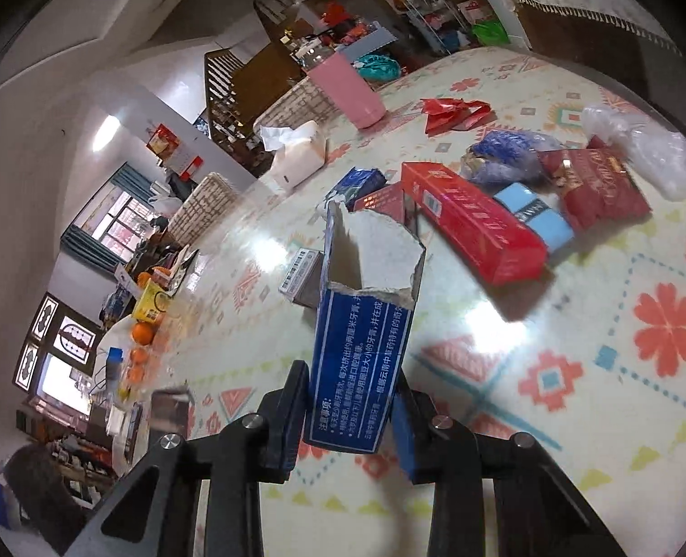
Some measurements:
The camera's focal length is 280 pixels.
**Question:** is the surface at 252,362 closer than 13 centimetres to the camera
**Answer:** no

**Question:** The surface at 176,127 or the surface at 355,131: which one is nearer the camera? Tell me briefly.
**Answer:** Going with the surface at 355,131.

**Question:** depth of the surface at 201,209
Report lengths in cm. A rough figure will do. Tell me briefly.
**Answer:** 90 centimetres from the camera.

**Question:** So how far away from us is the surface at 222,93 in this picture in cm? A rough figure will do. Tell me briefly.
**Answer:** Roughly 326 centimetres.

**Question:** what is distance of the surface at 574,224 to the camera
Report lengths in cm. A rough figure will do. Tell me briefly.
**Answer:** The surface at 574,224 sits about 12 centimetres away.

